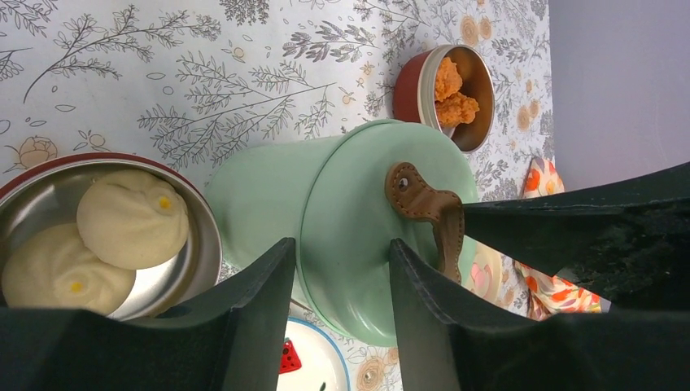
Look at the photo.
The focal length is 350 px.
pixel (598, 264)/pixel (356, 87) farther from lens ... pixel (356, 87)
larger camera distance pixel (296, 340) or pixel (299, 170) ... pixel (296, 340)
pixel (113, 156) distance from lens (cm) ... 17.9
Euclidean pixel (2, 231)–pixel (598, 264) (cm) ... 28.2
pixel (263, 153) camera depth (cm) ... 22.2
